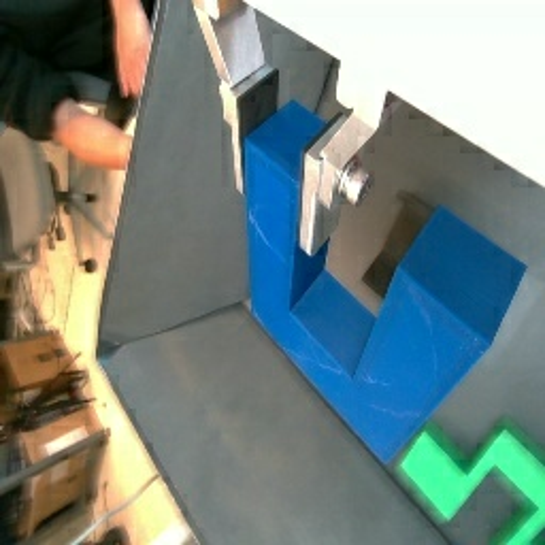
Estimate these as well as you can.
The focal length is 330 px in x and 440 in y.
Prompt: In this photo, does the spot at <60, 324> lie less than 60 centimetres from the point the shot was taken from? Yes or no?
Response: no

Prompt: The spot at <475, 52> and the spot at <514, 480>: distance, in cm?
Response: 36.8 centimetres

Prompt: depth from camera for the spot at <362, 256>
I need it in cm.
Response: 41.5 centimetres

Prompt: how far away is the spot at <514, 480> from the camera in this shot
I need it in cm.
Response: 31.5 centimetres

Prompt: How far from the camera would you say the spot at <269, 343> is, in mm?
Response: 516 millimetres

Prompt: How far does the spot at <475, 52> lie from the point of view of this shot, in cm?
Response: 6.2 centimetres

